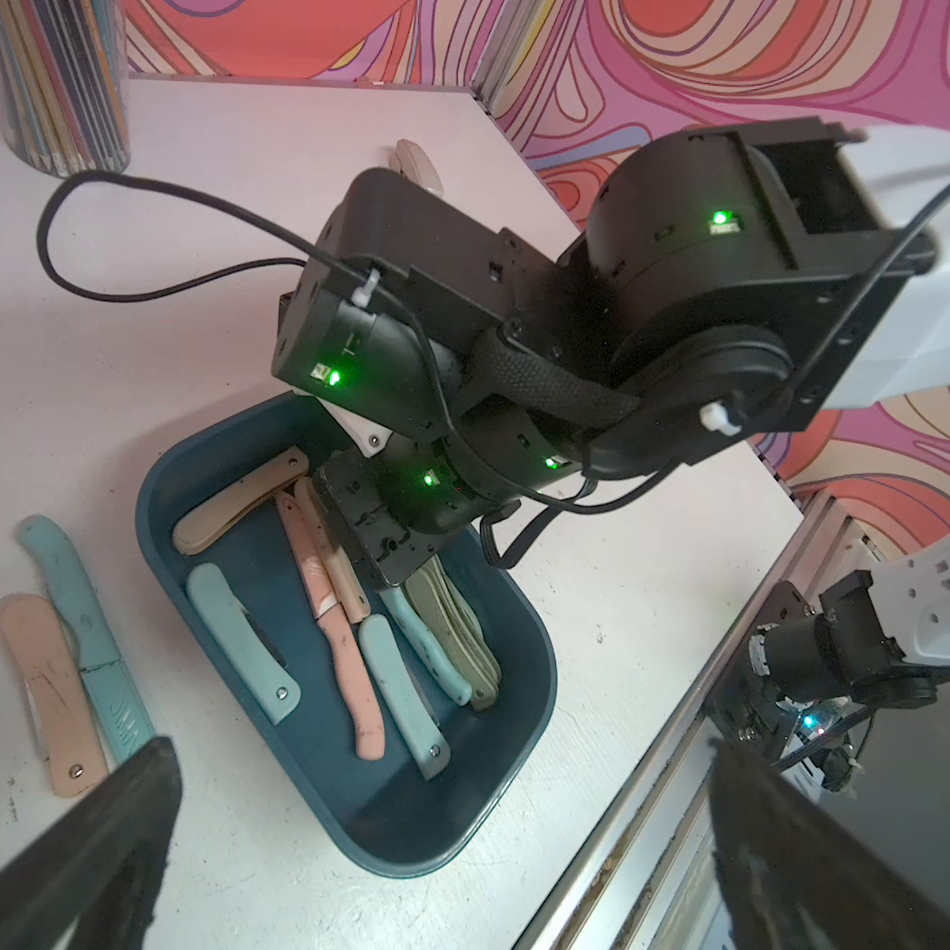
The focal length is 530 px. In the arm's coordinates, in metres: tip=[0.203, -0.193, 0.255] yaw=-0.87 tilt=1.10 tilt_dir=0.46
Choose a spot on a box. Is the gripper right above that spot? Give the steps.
Box: pixel (416, 815)
Spot straight below the gripper: (241, 815)
Gap right in the picture ≈ 0.089 m
Gap up in the picture ≈ 0.000 m
Picture right, in the arm's axes = (cos(yaw), sin(yaw)) = (cos(-0.87), sin(-0.87)) = (0.645, -0.764)
Picture up, in the arm's axes = (-sin(yaw), cos(yaw)) = (0.764, 0.645)
Move = gap right × picture right + gap up × picture up = 0.089 × (0.645, -0.764) + 0.000 × (0.764, 0.645) = (0.057, -0.068) m
New position = tip + move = (0.203, -0.193) + (0.057, -0.068) = (0.260, -0.261) m
Length of the move = √(0.057² + (-0.068)²) = 0.089 m
Lined up (within 0.02 m)? 0.089 ≥ 0.02, so no
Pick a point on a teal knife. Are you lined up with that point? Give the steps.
Teal knife: pixel (86, 624)
Spot straight below the gripper: (241, 815)
Gap right in the picture ≈ -0.094 m
Gap up in the picture ≈ 0.078 m
Picture right, in the arm's axes = (cos(yaw), sin(yaw)) = (cos(-0.87), sin(-0.87)) = (0.645, -0.764)
Picture up, in the arm's axes = (-sin(yaw), cos(yaw)) = (0.764, 0.645)
Move = gap right × picture right + gap up × picture up = -0.094 × (0.645, -0.764) + 0.078 × (0.764, 0.645) = (-0.001, 0.122) m
New position = tip + move = (0.203, -0.193) + (-0.001, 0.122) = (0.202, -0.071) m
Length of the move = √((-0.001)² + 0.122²) = 0.122 m
Lined up (within 0.02 m)? 0.122 ≥ 0.02, so no
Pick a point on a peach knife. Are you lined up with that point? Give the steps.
Peach knife: pixel (48, 692)
Spot straight below the gripper: (241, 815)
Gap right in the picture ≈ -0.100 m
Gap up in the picture ≈ 0.047 m
Picture right, in the arm's axes = (cos(yaw), sin(yaw)) = (cos(-0.87), sin(-0.87)) = (0.645, -0.764)
Picture up, in the arm's axes = (-sin(yaw), cos(yaw)) = (0.764, 0.645)
Move = gap right × picture right + gap up × picture up = -0.100 × (0.645, -0.764) + 0.047 × (0.764, 0.645) = (-0.029, 0.107) m
New position = tip + move = (0.203, -0.193) + (-0.029, 0.107) = (0.174, -0.086) m
Length of the move = √((-0.029)² + 0.107²) = 0.111 m
Lined up (within 0.02 m)? 0.111 ≥ 0.02, so no
